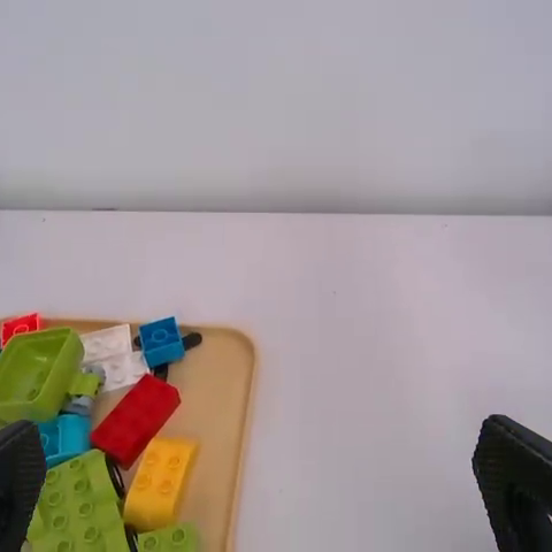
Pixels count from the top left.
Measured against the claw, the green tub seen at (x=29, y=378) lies left.
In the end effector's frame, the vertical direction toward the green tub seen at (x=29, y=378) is down.
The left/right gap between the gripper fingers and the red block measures 89 millimeters to the left.
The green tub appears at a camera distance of 353 millimeters.
